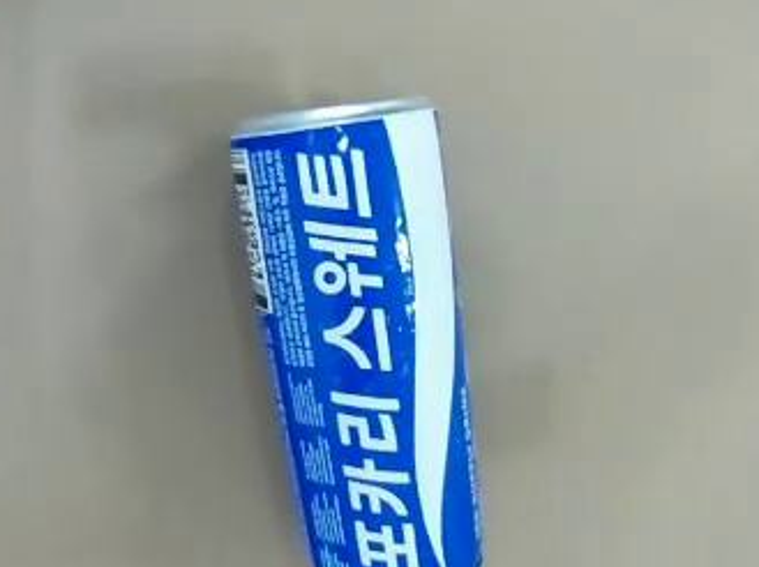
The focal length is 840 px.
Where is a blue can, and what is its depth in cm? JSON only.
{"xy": [340, 185], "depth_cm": 18.3}
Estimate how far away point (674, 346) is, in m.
0.28
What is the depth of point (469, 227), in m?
0.25
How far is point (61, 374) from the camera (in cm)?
23.0
